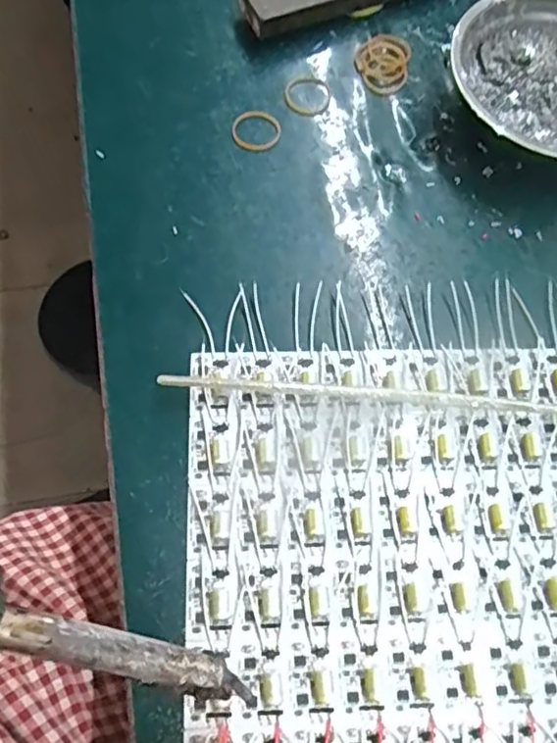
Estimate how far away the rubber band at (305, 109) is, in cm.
36.9
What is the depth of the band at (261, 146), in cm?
35.9
